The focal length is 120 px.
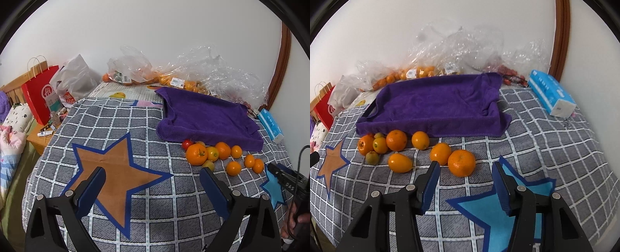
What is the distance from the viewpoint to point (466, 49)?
34.7 cm

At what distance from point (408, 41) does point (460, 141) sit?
502 millimetres

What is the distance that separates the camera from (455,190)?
5.92 inches

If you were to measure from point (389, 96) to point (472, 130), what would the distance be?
299 mm

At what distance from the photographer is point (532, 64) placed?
38.6cm

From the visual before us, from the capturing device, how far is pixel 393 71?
45.1 cm

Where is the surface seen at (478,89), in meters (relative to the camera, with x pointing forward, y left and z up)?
(0.321, -0.036, 0.100)

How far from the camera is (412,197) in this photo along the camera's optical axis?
0.214 ft

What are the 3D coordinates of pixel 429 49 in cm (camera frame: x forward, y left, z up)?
(39.8, 13.8, 29.9)

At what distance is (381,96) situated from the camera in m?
0.304

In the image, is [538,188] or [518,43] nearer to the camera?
[538,188]

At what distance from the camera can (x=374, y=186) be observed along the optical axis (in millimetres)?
144

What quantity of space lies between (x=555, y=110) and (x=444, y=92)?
0.985ft

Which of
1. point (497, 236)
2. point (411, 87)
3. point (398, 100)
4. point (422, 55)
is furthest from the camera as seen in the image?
point (422, 55)

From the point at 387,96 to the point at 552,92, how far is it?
0.464 m

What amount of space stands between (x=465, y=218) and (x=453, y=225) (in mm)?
18

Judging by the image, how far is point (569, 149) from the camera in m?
0.181

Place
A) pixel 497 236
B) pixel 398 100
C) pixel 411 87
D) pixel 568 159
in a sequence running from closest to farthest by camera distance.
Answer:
pixel 497 236
pixel 568 159
pixel 398 100
pixel 411 87

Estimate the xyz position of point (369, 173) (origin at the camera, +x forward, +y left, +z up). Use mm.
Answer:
(162, 175, -82)

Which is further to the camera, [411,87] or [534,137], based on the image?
[411,87]

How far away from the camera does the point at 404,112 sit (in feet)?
0.914

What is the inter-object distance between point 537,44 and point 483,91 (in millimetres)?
327

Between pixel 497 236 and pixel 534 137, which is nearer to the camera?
pixel 497 236
